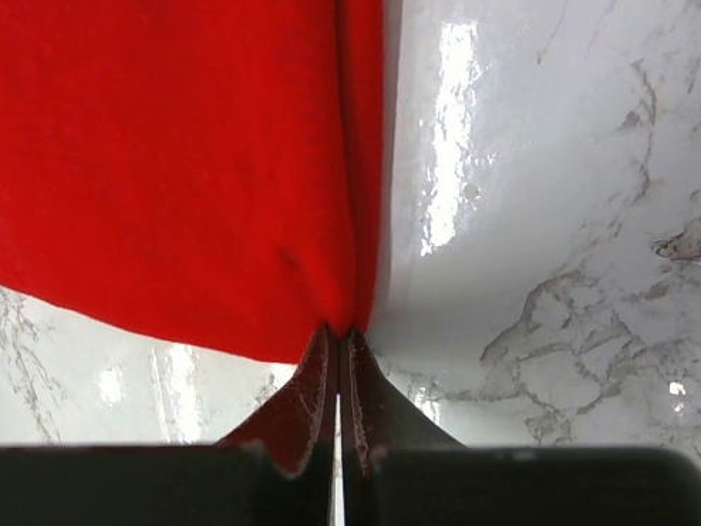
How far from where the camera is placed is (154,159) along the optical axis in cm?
15.7

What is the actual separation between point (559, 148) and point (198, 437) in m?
0.168

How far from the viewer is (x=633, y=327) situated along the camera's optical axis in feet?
0.368

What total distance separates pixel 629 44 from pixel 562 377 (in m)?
0.070

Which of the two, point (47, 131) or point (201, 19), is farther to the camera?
point (47, 131)

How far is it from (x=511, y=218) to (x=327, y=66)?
50mm

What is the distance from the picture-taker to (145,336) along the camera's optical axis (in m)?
0.197

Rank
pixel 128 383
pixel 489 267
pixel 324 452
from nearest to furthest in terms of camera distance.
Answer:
pixel 324 452 → pixel 489 267 → pixel 128 383

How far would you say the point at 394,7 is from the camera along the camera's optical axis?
114 mm

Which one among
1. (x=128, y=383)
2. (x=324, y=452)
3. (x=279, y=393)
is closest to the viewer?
(x=324, y=452)

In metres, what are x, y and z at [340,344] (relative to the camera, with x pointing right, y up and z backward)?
(-0.002, -0.020, -0.134)

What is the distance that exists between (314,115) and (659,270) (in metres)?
0.077

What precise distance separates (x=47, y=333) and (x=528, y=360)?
21.1 cm

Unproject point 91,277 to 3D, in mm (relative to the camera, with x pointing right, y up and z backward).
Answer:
(-92, -5, -196)

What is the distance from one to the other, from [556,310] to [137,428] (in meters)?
0.186

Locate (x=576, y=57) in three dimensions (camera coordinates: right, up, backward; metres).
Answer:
(0.041, 0.037, -0.100)

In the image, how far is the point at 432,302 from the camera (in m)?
0.135

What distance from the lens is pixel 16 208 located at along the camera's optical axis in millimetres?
206

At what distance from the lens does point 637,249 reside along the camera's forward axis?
106mm

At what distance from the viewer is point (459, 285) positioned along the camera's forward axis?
0.129 metres

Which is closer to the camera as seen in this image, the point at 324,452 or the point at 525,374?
the point at 324,452

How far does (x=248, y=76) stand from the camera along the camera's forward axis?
12.8cm
